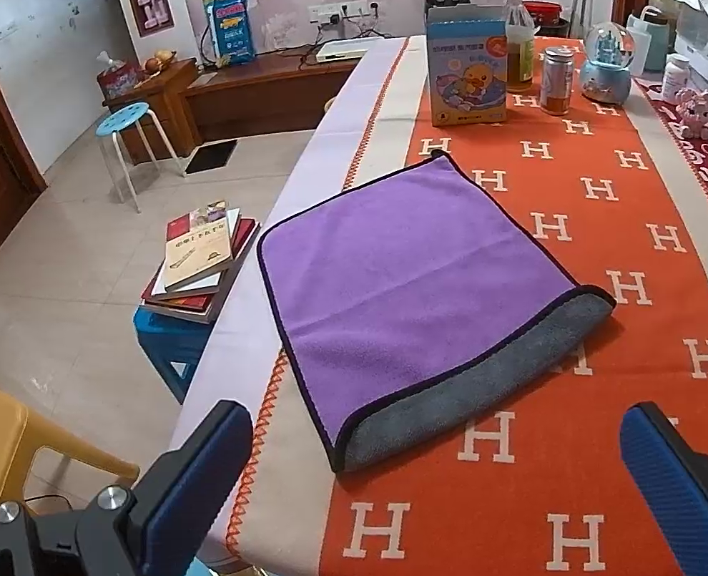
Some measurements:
Query: Depth reading at pixel 216,116 in cm? Just the number.
Result: 236
Query: Depth reading at pixel 139,74 in cm? Just the number.
Result: 219
Query: Depth reading at pixel 526,102 in cm? Just the number.
Result: 69
Query: Depth reading at pixel 396,540 in cm? Just the number.
Result: 29
Query: Depth reading at pixel 128,415 in cm? Just the number.
Result: 132
Query: Depth reading at pixel 633,132 in cm? Just the number.
Result: 59
Query: Estimate how far pixel 526,102 lies from pixel 139,74 in the physical scene. Report lengths in cm. Just the number.
Result: 240
Query: Where along the depth axis is pixel 284,105, counting from the camera in cm? Just the number.
Result: 223
